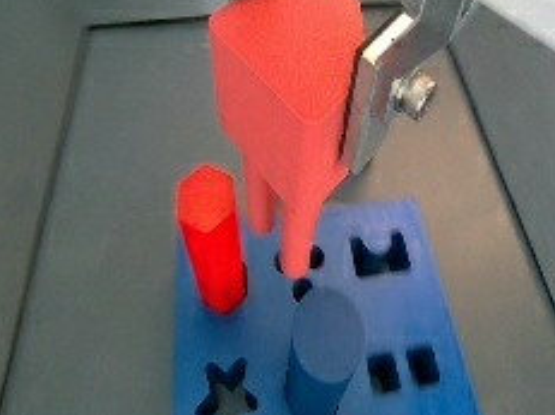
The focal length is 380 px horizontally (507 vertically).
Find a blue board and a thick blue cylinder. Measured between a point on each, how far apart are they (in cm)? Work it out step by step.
Blue board: at (412, 404), depth ~ 28.2 cm
Thick blue cylinder: at (327, 346), depth ~ 20.2 cm
Gap across the image ~ 9.7 cm
Depth gap = 28.2 - 20.2 = 8.0 cm
Distance = sqrt(gap across the image**2 + depth gap**2) = sqrt(9.7**2 + 8.0**2) = 12.6 cm
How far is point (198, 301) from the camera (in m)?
0.317
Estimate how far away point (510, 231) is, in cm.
40.8
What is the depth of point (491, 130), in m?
0.460
